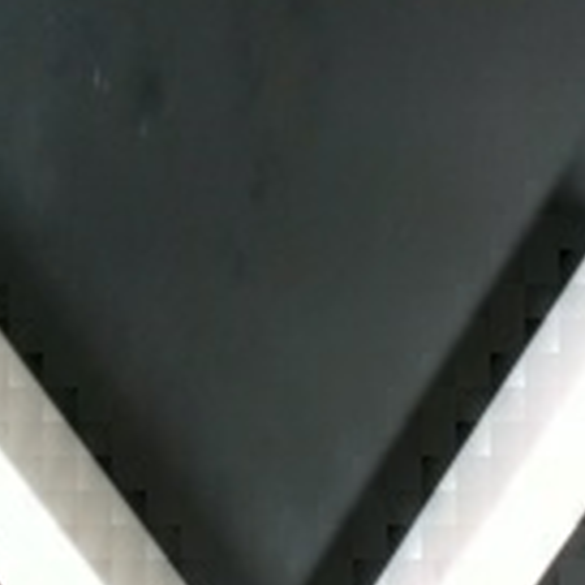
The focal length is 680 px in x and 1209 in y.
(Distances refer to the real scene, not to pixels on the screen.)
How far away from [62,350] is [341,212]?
0.305ft

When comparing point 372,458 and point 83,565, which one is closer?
point 83,565

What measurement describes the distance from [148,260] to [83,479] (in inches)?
1.76

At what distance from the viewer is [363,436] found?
0.230 m

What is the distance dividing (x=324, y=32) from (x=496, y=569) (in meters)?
0.108

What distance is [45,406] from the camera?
0.221 m

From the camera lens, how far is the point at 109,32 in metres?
0.205

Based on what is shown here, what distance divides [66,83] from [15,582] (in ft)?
0.276

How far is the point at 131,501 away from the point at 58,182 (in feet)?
0.209

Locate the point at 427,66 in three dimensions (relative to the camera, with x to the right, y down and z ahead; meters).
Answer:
(0.042, -0.039, 0.209)

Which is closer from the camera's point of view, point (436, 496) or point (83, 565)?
point (83, 565)

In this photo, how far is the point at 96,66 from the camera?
207mm

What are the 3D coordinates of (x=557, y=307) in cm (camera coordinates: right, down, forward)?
(8.8, 0.3, 22.2)

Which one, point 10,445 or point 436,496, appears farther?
point 436,496

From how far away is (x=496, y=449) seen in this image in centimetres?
21.8

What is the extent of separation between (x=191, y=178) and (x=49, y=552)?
0.075 m

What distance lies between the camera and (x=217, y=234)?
0.711 ft

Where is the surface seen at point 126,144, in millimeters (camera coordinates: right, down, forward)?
(-50, -25, 211)

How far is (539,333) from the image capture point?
8.81 inches

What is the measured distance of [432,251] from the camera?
22.0 cm

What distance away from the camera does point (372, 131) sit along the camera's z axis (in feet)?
0.697
